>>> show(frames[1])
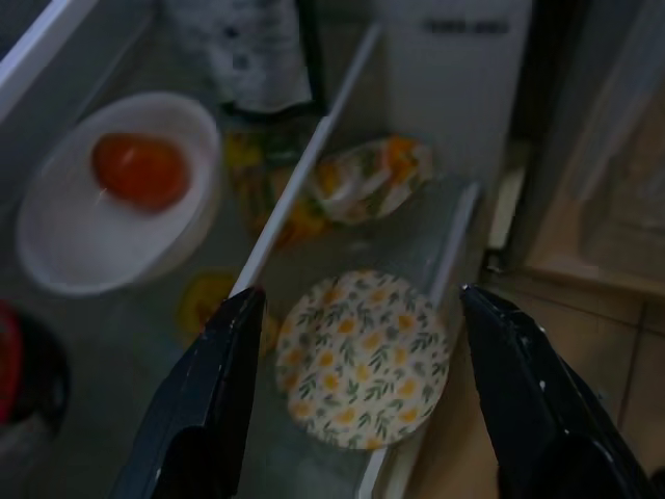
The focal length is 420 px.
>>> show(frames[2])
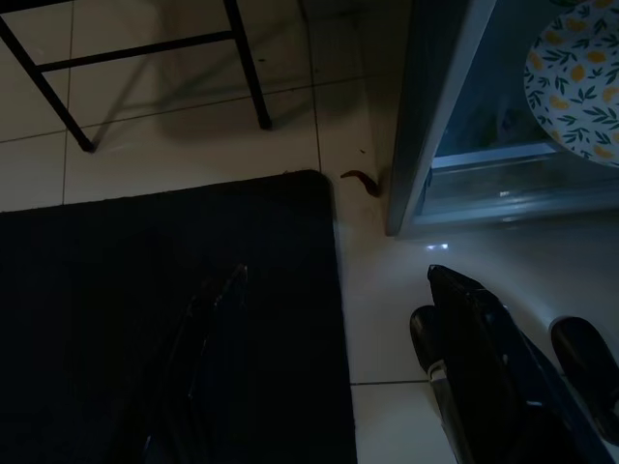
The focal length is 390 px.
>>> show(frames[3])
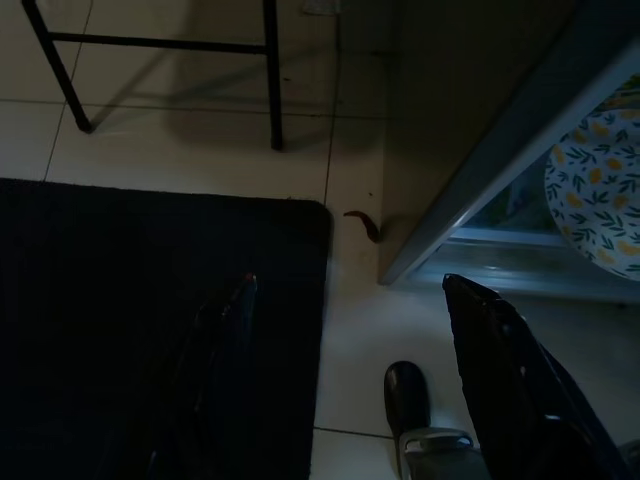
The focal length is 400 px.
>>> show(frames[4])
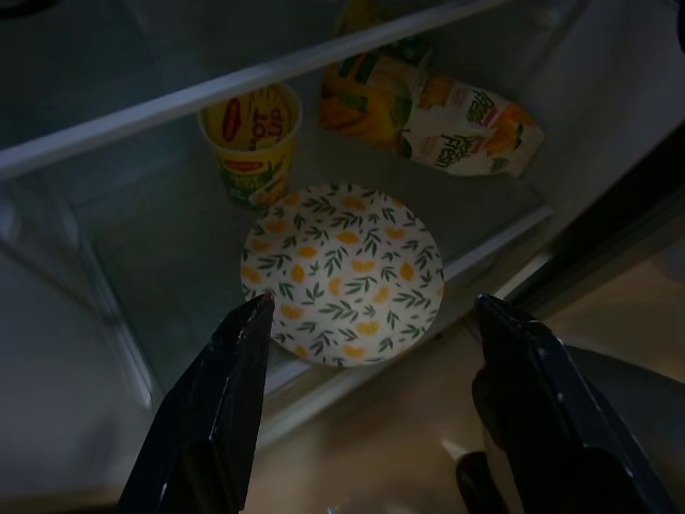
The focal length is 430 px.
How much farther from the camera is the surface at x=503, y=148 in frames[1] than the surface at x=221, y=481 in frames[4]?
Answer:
241 mm
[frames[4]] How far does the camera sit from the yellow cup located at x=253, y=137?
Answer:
~277 mm
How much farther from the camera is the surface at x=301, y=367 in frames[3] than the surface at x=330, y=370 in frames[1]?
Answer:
343 mm
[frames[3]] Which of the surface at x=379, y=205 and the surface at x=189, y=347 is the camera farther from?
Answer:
The surface at x=379, y=205
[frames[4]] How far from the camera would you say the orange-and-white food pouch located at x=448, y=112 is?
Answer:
~303 mm
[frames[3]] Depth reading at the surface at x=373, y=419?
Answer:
~618 mm
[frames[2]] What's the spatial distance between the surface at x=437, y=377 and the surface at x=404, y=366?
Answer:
~79 mm
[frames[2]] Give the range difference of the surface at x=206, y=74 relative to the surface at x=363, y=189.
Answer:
~124 mm
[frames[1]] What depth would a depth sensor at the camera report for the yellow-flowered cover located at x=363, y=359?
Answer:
~294 mm
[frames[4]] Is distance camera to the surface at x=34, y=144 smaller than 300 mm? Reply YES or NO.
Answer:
YES
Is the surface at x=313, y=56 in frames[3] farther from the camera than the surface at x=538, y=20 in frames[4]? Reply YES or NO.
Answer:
YES
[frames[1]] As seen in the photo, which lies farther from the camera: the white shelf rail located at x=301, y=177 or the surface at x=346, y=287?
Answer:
The surface at x=346, y=287
